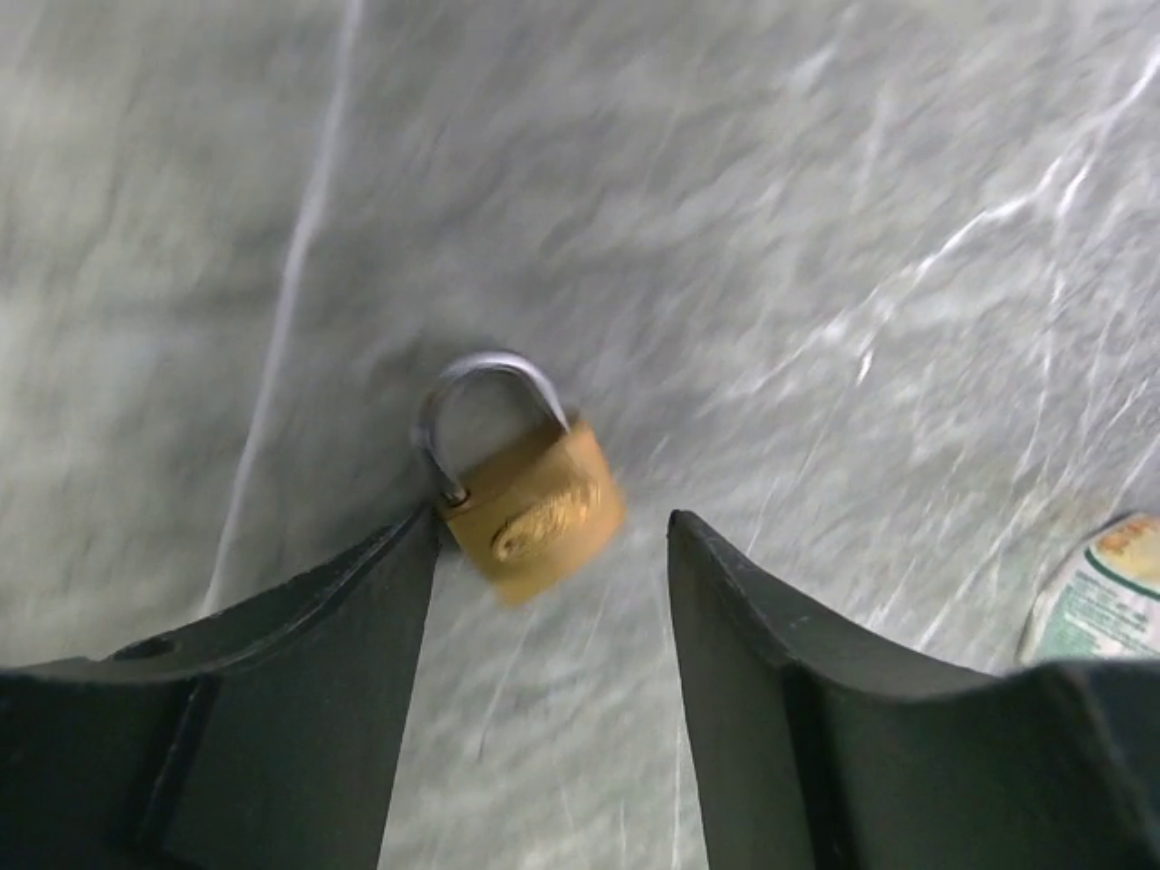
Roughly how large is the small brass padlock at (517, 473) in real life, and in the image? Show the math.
Actual size ≈ 5.3 cm
Edges: (447, 369), (579, 566)
Size in pixels = √((579 − 447)² + (566 − 369)²) = 237 px
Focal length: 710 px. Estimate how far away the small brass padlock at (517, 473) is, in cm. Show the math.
Depth = focal length × actual size / size in pixels = 710 × 5.3 / 237 = 15.9 cm
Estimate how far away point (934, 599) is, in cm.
28.5
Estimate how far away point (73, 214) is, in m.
0.10
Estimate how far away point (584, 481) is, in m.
0.15
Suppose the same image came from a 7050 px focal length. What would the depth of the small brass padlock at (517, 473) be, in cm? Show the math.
Depth = focal length × actual size / size in pixels = 7050 × 5.3 / 237 = 157.7 cm
